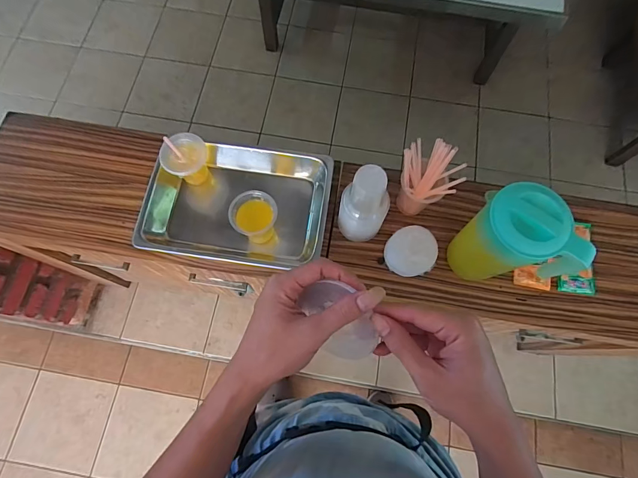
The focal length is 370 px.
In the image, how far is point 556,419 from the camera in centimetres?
124.8

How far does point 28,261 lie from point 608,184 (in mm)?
2065

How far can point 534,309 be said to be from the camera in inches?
30.00

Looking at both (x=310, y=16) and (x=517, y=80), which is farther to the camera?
(x=310, y=16)

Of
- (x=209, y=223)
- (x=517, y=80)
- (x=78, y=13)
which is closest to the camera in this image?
(x=209, y=223)

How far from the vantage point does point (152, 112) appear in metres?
1.571

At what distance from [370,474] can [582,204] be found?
810 mm

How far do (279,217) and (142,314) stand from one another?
2.446 feet

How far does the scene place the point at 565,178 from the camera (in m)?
1.589

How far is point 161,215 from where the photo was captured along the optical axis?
0.803 m

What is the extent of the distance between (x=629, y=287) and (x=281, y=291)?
0.788m

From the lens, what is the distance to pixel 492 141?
151.4 cm

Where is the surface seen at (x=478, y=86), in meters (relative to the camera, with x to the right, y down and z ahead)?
(0.690, -0.661, 1.610)

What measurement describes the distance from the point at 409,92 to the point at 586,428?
1.441 m

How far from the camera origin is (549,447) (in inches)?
50.07

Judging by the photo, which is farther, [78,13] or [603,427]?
[78,13]

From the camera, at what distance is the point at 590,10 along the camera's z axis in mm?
1896

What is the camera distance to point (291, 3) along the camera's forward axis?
177.4cm

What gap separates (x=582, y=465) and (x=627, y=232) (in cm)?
94.5

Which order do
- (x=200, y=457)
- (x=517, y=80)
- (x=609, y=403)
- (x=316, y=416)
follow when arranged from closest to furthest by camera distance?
(x=200, y=457)
(x=316, y=416)
(x=609, y=403)
(x=517, y=80)

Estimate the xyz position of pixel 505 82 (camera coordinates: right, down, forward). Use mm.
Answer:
(790, -663, 1577)

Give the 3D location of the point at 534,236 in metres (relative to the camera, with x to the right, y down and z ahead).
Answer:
(0.312, -0.003, 0.538)

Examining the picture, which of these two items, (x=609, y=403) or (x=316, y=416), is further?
(x=609, y=403)
